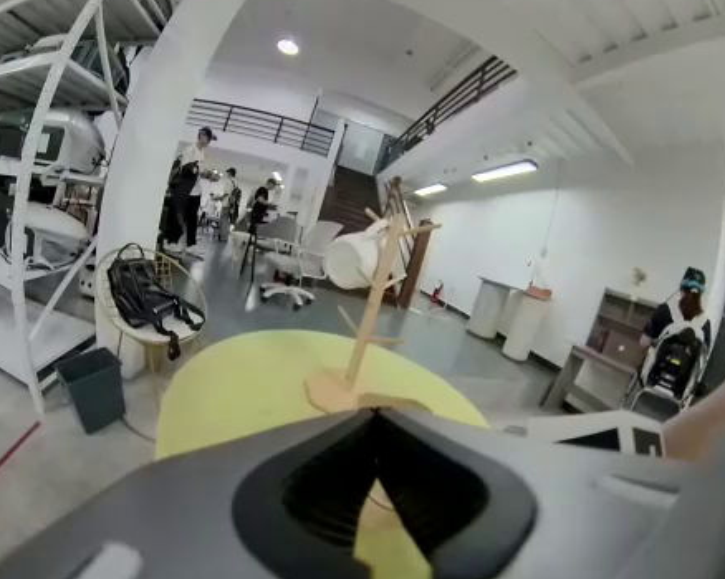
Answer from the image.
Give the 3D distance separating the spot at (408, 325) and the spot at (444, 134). 2.52 m
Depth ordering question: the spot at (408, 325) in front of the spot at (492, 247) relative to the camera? Yes
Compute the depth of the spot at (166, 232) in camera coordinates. 2.03 m
